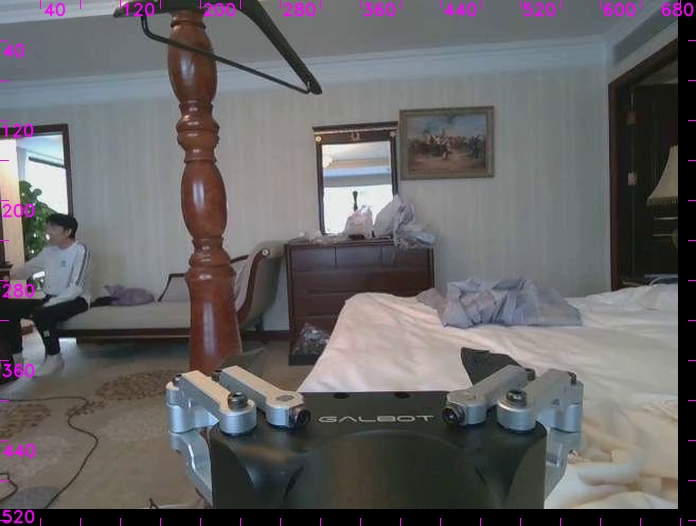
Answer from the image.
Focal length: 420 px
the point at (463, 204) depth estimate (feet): 12.1
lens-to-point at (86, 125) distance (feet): 13.0
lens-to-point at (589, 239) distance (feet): 11.8
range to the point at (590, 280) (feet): 11.8
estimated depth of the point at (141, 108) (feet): 12.8
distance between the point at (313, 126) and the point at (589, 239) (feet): 8.5
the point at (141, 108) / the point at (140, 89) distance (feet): 0.6
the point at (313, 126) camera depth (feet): 12.1
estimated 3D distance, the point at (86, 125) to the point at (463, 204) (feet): 11.9
